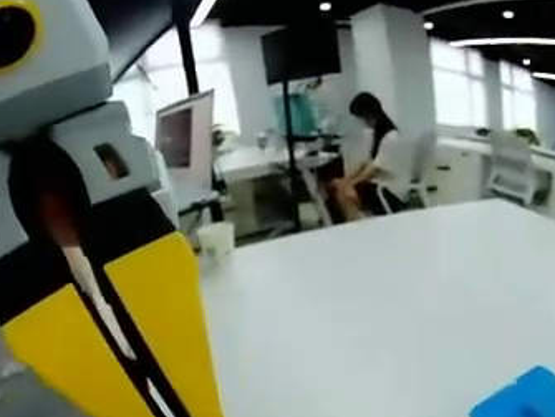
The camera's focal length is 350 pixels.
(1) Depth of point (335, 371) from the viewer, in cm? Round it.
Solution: 36
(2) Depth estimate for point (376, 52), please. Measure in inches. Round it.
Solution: 160
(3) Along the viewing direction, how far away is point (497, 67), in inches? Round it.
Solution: 194
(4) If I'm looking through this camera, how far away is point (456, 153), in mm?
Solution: 3127
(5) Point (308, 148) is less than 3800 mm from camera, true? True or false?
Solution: True
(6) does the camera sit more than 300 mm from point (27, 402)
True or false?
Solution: False
